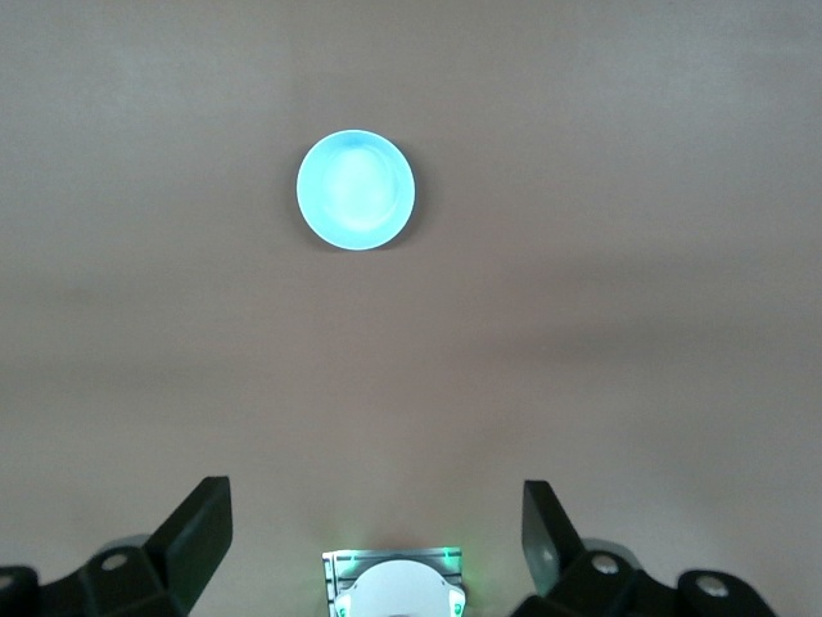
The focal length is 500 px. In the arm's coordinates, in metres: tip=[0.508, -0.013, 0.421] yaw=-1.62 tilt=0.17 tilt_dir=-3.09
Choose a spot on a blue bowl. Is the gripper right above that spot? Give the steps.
Blue bowl: at (355, 179)
Spot straight below the gripper: (394, 257)
Gap right in the picture ~ -0.040 m
Gap up in the picture ~ 0.089 m
Picture right, in the arm's axes = (cos(yaw), sin(yaw)) = (cos(-1.62), sin(-1.62)) = (-0.049, -0.999)
Picture up, in the arm's axes = (-sin(yaw), cos(yaw)) = (0.999, -0.049)
Move = gap right * picture right + gap up * picture up = -0.040 * (-0.049, -0.999) + 0.089 * (0.999, -0.049) = (0.091, 0.036) m
Goal = tip + move = (0.508, -0.013) + (0.091, 0.036) = (0.599, 0.023) m
Length of the move = sqrt(0.091**2 + 0.036**2) = 0.098 m
Lined up (within 0.02 m)? 0.098 >= 0.02, so no
